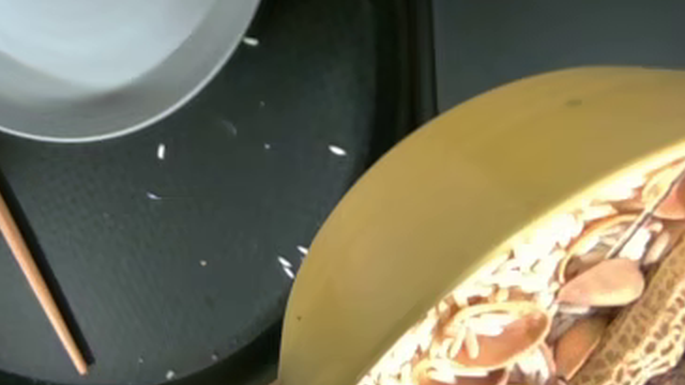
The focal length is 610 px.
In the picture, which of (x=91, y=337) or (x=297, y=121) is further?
(x=91, y=337)

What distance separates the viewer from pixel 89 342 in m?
0.300

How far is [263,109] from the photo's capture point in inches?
10.00

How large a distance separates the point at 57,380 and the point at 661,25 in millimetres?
321

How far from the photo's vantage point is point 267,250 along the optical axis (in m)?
0.275

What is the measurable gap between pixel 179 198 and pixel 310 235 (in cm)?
6.2

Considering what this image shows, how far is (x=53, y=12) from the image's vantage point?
246 mm

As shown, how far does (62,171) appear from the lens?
0.270 metres

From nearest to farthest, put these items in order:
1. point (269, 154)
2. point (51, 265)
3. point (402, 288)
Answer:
point (402, 288), point (269, 154), point (51, 265)

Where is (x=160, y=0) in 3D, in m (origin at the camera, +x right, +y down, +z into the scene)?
(-0.074, -0.078, 0.242)

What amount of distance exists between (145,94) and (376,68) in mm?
96

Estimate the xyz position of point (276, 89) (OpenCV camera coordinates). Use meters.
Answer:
(-0.028, -0.042, 0.251)

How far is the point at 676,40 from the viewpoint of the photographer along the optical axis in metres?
0.235

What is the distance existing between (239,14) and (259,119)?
4.4 centimetres

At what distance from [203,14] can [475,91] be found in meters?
0.112

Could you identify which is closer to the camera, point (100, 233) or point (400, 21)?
point (400, 21)

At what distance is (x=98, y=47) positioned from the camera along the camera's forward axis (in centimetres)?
24.9

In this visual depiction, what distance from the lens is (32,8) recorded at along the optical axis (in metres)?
0.246

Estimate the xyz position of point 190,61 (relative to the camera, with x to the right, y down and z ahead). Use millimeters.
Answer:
(-63, -54, 245)

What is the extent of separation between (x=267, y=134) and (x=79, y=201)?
0.097 m

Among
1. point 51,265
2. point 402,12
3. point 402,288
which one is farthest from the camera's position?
point 51,265

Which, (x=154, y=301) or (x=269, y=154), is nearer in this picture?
(x=269, y=154)

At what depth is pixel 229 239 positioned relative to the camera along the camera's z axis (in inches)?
10.81
